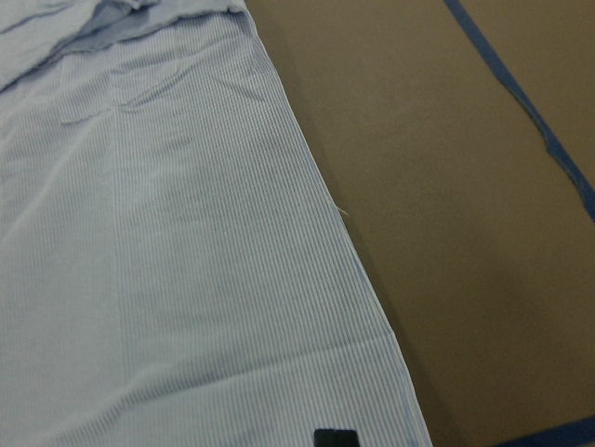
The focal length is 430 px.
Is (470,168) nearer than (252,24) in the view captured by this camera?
Yes

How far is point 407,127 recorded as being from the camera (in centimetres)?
29.2

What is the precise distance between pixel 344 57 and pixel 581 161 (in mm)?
180

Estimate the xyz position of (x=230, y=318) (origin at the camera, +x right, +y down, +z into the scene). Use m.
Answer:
(-0.042, 0.058, 0.260)

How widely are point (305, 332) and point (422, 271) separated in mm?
76

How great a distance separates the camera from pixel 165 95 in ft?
1.181

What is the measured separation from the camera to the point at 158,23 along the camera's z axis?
0.402m

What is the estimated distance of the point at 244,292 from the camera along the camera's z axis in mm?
265

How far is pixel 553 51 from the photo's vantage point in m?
0.290

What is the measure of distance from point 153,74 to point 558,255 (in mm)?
336

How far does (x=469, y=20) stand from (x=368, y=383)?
0.269m

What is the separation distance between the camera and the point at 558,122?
0.267m

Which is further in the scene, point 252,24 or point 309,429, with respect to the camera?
point 252,24

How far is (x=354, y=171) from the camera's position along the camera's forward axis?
28.7cm

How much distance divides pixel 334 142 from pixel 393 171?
48 millimetres

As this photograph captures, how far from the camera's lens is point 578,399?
202 millimetres

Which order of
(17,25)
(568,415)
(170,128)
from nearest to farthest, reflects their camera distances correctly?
(568,415) < (170,128) < (17,25)

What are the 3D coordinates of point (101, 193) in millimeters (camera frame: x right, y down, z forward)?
(-151, -22, 329)

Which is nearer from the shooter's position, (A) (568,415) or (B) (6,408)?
(A) (568,415)

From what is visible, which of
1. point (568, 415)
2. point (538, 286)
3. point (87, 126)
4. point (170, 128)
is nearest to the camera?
point (568, 415)

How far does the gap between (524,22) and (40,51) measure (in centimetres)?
43.1

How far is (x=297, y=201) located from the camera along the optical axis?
286 millimetres

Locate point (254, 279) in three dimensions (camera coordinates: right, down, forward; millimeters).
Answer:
(-28, 36, 268)
